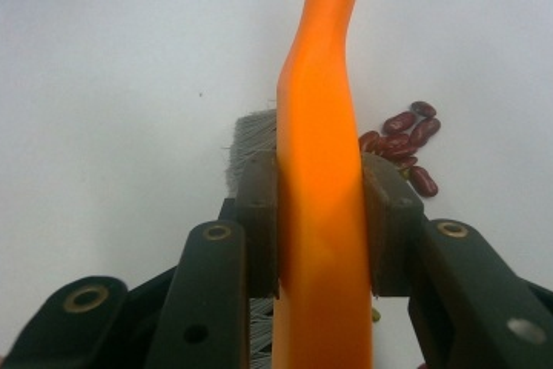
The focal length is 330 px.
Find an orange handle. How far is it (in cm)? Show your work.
Location: (323, 305)
Endpoints: (280, 184), (361, 184)
Size in the image = 361 - 280 = 81 px
Actual size ~ 2.2 cm
Depth = focal length * actual size / size in the image = 330 * 2.2 / 81 = 9.0 cm
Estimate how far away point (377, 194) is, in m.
0.08
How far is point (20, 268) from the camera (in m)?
0.15
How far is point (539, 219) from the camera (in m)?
0.14
